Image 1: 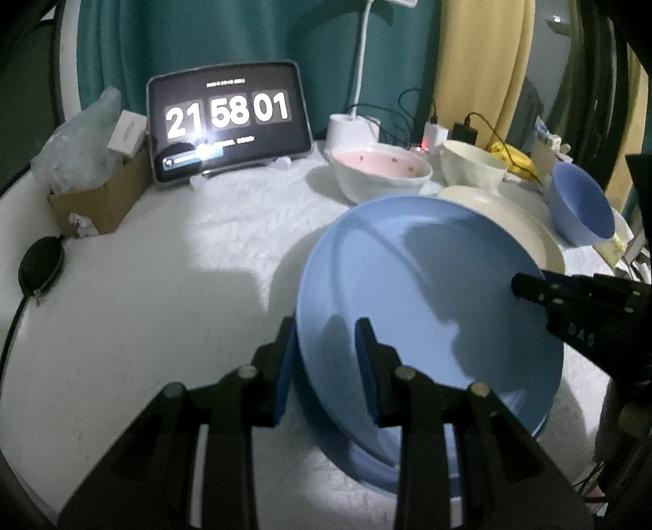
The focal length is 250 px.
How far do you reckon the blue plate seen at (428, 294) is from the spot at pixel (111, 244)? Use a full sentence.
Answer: Going straight from the blue plate seen at (428, 294) to the spot at pixel (111, 244) covers 0.328 m.
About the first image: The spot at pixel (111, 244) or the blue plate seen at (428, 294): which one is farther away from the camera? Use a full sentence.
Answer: Seen from the camera, of the spot at pixel (111, 244) and the blue plate seen at (428, 294) the further one is the spot at pixel (111, 244).
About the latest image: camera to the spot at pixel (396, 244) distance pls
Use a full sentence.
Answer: The range from the camera to the spot at pixel (396, 244) is 0.189 m.
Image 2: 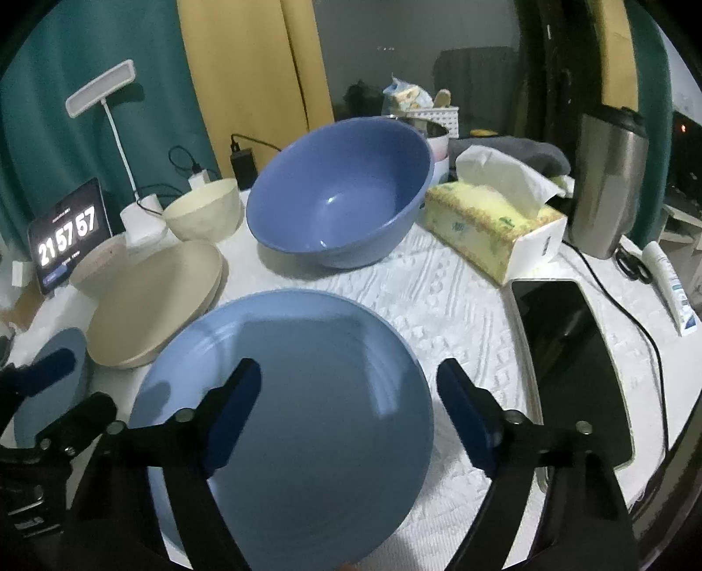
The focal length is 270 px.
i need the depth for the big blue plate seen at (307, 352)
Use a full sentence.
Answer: The range from the camera to the big blue plate seen at (307, 352) is 0.176 m.
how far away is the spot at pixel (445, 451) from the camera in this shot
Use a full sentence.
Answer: In this image, the depth of the spot at pixel (445, 451) is roughly 0.117 m.
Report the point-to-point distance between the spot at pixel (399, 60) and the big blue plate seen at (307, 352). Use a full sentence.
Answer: A straight line from the spot at pixel (399, 60) to the big blue plate seen at (307, 352) would be 0.798 m long.
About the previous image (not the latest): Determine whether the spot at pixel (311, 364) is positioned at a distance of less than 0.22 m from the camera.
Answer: Yep.
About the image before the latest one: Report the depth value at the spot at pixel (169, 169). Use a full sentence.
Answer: The image puts the spot at pixel (169, 169) at a depth of 0.276 m.
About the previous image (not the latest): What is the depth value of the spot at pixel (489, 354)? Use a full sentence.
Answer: The spot at pixel (489, 354) is at a depth of 0.134 m.
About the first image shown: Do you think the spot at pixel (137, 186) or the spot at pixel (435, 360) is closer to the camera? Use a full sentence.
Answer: Between the spot at pixel (137, 186) and the spot at pixel (435, 360), the one closer to the camera is the spot at pixel (435, 360).
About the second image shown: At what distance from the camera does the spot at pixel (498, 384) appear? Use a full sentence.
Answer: From the look of it, the spot at pixel (498, 384) is 0.140 m from the camera.
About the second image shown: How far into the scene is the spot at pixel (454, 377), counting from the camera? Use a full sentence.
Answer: Looking through the camera, the spot at pixel (454, 377) is about 0.091 m away.
